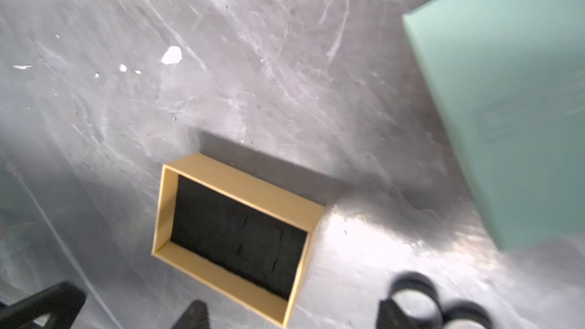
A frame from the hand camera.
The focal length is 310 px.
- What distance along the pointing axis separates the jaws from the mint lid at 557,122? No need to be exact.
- ~2 centimeters.
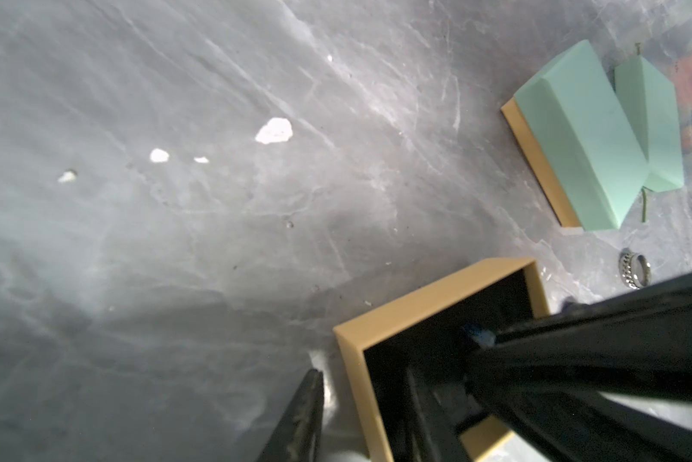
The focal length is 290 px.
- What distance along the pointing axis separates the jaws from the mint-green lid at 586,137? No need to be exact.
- ~8 centimeters.
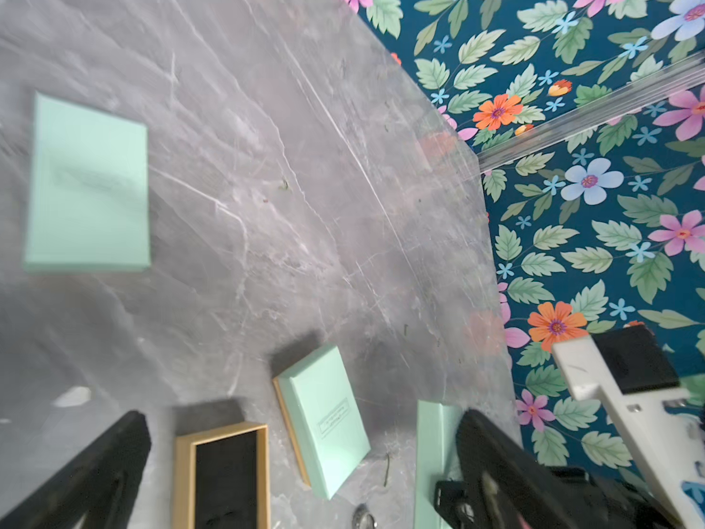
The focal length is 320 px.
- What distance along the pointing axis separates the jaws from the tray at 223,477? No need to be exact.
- ~4 centimeters.
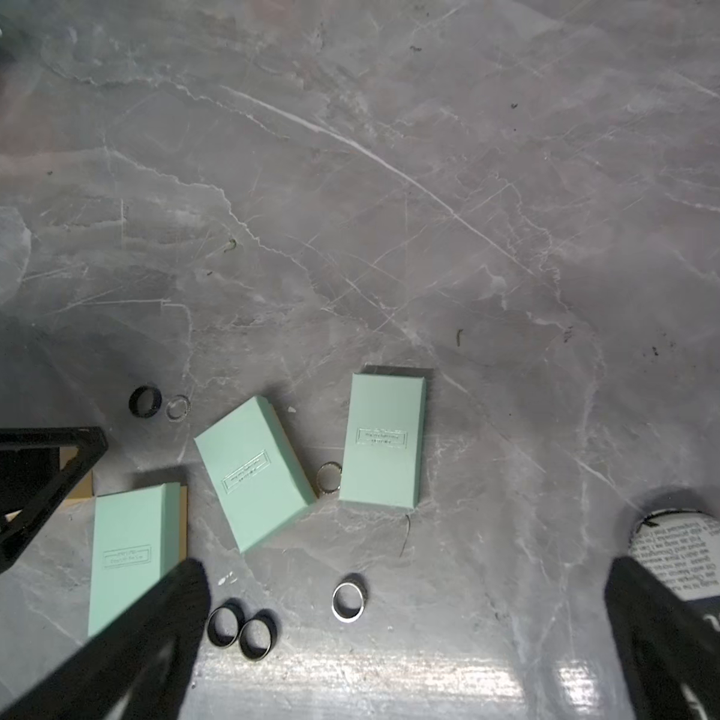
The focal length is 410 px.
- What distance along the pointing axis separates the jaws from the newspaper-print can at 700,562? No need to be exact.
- ~8 centimeters.
